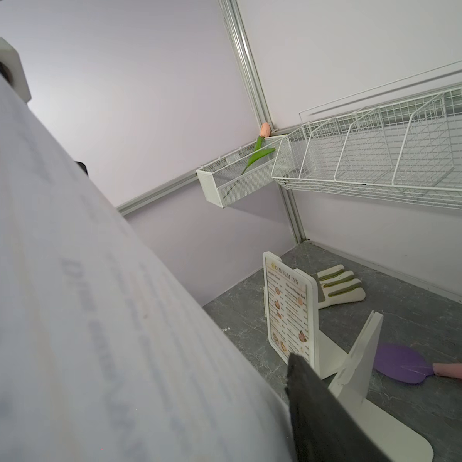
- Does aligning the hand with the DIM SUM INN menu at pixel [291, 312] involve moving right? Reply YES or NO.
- YES
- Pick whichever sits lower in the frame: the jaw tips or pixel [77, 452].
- Pixel [77, 452].
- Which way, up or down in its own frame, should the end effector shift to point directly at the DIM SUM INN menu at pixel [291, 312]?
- Down.
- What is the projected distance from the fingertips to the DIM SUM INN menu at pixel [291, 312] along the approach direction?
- Roughly 314mm.
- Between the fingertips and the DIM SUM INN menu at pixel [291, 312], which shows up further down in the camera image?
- The fingertips.
